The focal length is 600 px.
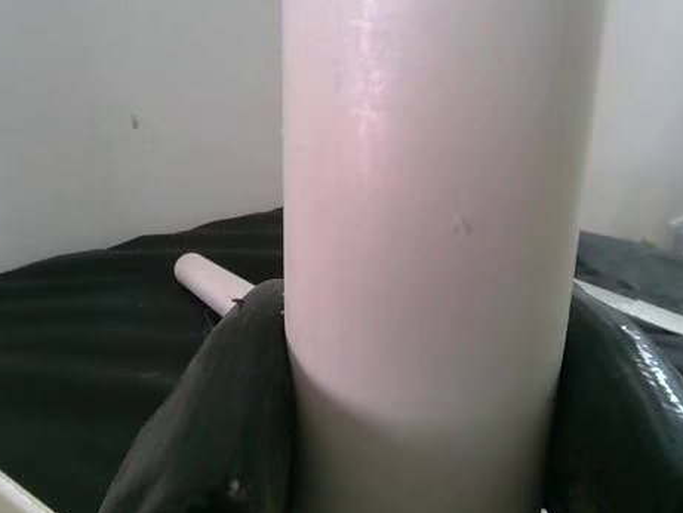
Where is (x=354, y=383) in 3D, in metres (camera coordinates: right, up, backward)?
(0.001, -0.014, -0.066)

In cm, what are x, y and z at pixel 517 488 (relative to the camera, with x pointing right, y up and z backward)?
(2.1, -2.7, -7.1)

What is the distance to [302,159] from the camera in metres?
0.067

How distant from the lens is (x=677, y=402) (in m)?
0.061

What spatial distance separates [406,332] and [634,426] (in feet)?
0.081

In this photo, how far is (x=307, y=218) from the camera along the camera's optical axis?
67 millimetres

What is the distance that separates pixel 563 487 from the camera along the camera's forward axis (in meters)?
0.069

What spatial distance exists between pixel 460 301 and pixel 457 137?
17 mm

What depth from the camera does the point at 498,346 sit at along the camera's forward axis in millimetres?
63

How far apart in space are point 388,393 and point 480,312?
0.043 feet

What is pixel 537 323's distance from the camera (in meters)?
0.065

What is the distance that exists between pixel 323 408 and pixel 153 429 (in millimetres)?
18

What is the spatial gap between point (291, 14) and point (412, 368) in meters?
0.041

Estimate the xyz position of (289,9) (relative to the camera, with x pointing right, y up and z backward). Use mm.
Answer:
(-6, 27, -66)

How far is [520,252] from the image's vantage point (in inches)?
2.44

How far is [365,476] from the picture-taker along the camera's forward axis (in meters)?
0.068

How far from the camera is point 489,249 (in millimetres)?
61
